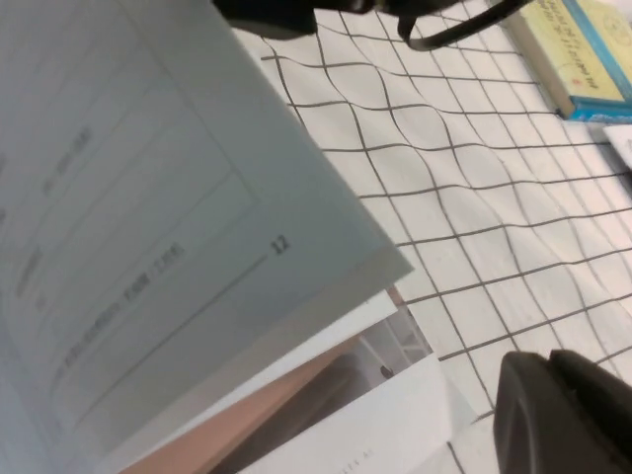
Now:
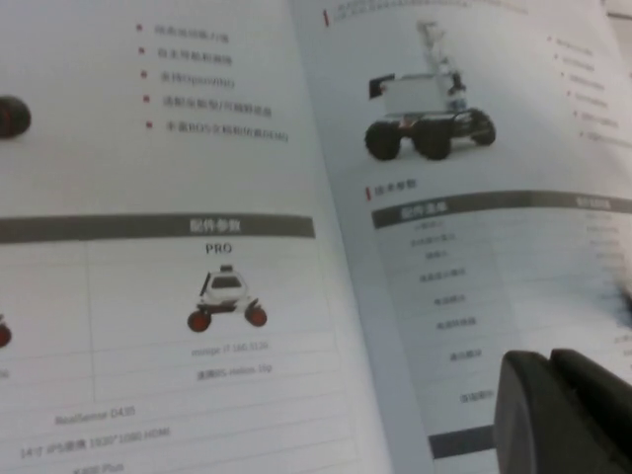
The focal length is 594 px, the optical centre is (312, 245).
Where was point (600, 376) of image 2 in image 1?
on the gripper
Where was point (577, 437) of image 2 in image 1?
on the gripper
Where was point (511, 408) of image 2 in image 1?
on the gripper
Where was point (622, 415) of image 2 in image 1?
on the gripper
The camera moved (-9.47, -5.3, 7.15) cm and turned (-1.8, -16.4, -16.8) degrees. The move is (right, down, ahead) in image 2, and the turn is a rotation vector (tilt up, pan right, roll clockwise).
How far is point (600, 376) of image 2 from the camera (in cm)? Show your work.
Same point in image 1: it moves with the camera, so can't triangulate
Estimated depth ≈ 9.9 cm
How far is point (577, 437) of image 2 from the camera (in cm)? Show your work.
Same point in image 1: it moves with the camera, so can't triangulate
Estimated depth ≈ 8.1 cm
